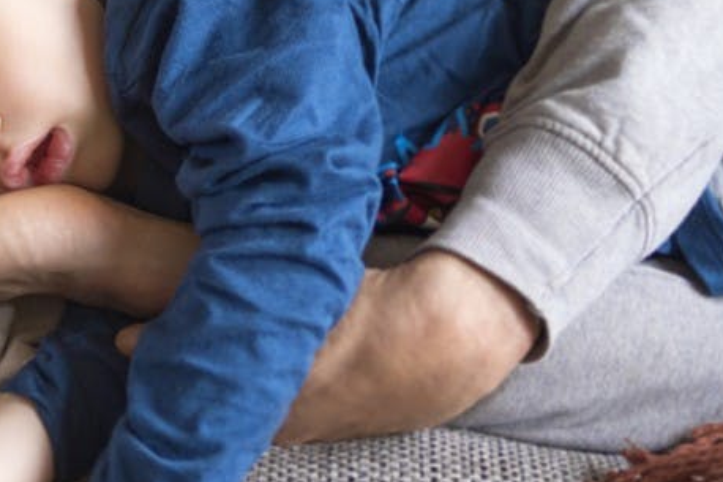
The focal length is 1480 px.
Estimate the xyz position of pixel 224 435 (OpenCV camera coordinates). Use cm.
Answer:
(-8, 12, 90)

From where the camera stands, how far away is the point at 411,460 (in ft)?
3.39

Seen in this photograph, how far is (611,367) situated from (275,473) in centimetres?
26

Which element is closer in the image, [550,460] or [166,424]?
[166,424]

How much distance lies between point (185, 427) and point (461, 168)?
1.10 ft

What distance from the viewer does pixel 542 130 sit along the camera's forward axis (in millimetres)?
1013

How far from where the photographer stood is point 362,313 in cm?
98

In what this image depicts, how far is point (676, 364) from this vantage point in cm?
109

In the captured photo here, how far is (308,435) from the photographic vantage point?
1027 mm

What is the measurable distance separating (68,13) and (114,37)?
0.05 metres

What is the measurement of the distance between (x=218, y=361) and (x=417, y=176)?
28 cm

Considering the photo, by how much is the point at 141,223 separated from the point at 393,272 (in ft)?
0.63

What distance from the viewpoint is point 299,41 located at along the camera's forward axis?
0.99m

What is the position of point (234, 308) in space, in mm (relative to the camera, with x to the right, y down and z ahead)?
(-79, 42, 915)

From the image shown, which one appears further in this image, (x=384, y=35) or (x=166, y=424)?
(x=384, y=35)

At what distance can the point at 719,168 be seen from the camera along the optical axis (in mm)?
1191

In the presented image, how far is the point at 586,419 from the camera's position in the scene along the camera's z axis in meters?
1.09

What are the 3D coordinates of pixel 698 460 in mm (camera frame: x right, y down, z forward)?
(229, 149, 1024)

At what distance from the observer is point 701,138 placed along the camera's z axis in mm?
1054

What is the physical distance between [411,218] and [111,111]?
0.80 ft

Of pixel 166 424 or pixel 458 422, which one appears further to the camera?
pixel 458 422
